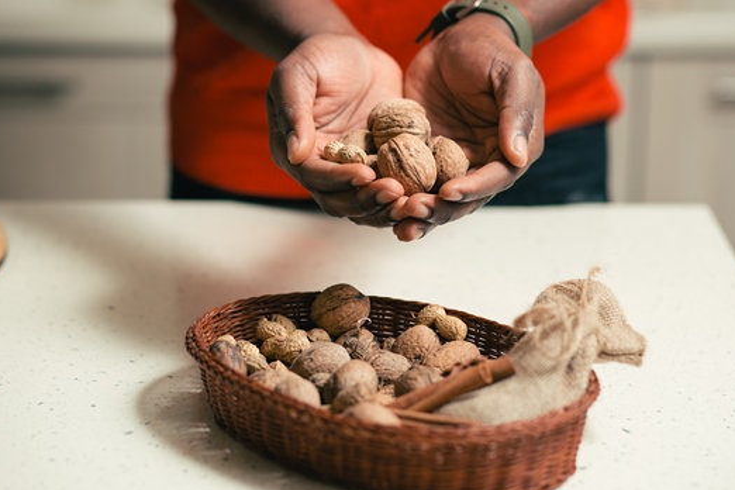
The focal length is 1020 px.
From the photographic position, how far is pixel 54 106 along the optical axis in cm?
239

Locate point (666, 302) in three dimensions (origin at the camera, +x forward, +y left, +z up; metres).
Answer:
(1.19, -0.35, -0.07)

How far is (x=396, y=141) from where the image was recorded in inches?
40.2

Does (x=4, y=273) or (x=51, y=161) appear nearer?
(x=4, y=273)

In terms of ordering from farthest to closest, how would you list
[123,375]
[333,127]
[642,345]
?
[333,127] → [123,375] → [642,345]

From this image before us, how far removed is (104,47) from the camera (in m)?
2.31

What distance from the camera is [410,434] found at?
706mm

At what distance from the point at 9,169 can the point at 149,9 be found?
52 cm

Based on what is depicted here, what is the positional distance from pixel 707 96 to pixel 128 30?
1.31 m

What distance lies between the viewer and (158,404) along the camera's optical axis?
0.91 m

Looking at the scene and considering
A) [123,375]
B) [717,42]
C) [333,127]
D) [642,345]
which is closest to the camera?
[642,345]

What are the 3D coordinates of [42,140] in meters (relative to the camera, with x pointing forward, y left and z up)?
(2.42, 0.77, 0.25)

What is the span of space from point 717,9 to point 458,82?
61.1 inches

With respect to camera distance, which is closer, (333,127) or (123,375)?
(123,375)

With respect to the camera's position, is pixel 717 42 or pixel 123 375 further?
pixel 717 42

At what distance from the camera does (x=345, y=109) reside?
1173 millimetres

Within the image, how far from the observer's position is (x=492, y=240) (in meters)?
1.41

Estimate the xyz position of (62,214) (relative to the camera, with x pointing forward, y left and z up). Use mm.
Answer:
(1515, 450, 45)

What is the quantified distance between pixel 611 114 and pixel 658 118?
2.48ft

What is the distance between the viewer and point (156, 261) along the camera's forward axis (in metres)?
1.33

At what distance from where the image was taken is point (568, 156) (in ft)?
5.17

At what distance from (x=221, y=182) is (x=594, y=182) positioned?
1.93 feet
